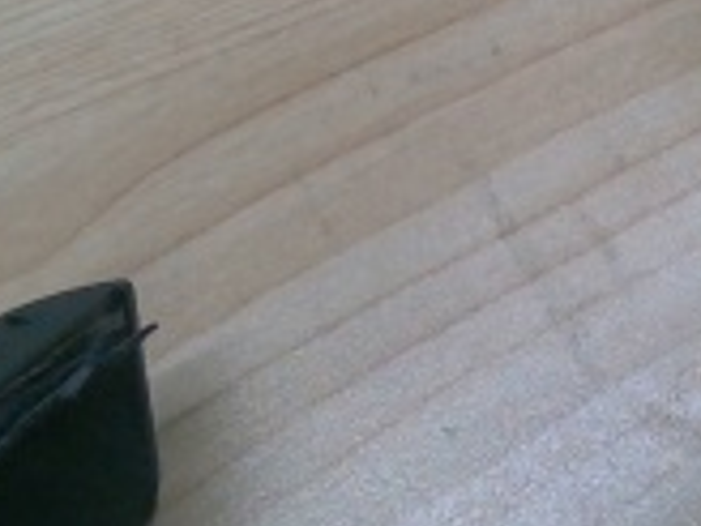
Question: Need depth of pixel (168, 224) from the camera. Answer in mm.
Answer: 117 millimetres

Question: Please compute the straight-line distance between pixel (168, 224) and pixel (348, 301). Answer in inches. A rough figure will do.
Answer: 1 inch

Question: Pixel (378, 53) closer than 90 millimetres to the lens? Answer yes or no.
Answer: no

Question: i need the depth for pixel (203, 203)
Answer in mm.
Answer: 118 millimetres

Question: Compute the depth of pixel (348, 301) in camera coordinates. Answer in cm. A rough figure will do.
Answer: 11 centimetres

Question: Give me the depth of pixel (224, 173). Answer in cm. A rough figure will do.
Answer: 12 centimetres

